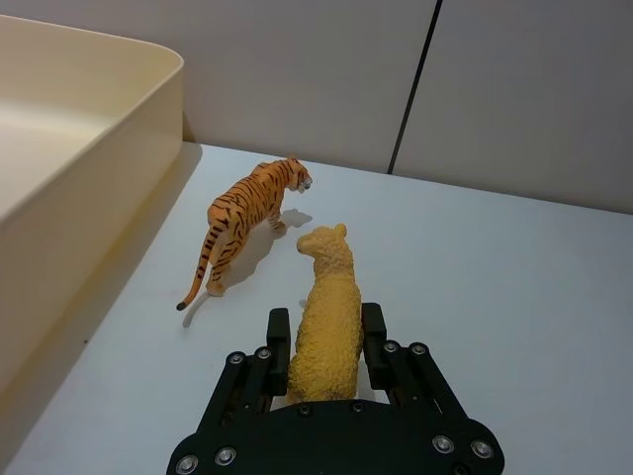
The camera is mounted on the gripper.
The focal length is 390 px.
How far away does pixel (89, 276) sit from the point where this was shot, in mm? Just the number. 213
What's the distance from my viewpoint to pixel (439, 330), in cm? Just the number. 24.5
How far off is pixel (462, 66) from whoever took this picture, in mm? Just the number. 317
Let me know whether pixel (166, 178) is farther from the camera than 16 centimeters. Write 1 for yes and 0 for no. 1
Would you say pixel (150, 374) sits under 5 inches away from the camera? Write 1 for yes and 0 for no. 0
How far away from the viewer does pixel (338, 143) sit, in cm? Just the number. 36.8
